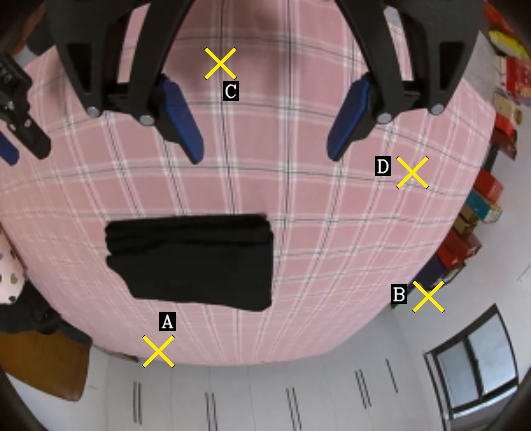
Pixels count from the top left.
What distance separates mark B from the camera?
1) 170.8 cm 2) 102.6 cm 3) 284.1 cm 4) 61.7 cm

1)

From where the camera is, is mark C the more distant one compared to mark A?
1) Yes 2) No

2)

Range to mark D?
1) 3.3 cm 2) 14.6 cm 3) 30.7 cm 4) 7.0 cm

3)

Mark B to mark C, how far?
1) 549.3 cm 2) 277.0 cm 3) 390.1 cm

2)

